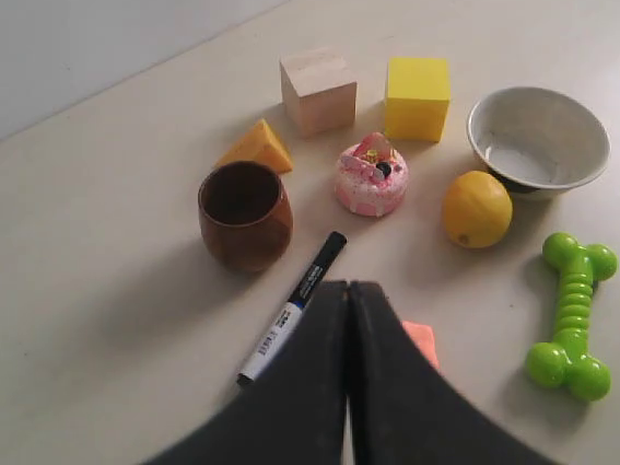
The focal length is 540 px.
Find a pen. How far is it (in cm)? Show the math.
Position in the image: (258, 356)
Endpoints: (244, 385), (342, 235)
Apparent size = √((342 - 244)² + (385 - 235)²) = 179 px
Actual size ≈ 14.4 cm
Depth = focal length × actual size / apparent size = 540 × 14.4 / 179 = 43.4 cm
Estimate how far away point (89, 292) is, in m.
0.449
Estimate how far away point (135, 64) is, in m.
0.599
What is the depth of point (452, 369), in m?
0.414
